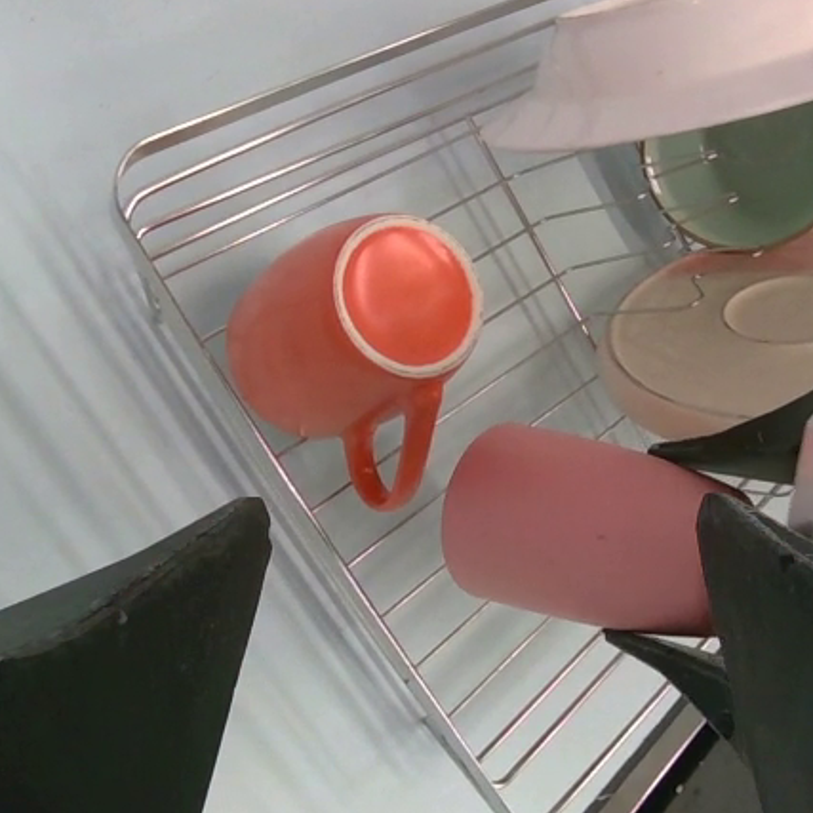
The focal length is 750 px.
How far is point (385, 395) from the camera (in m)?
0.269
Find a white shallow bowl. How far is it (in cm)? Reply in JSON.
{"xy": [701, 50], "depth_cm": 29.3}
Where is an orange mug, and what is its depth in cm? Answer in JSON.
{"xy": [345, 339], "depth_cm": 24.8}
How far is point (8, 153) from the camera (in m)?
0.307
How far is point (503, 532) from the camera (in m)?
0.285
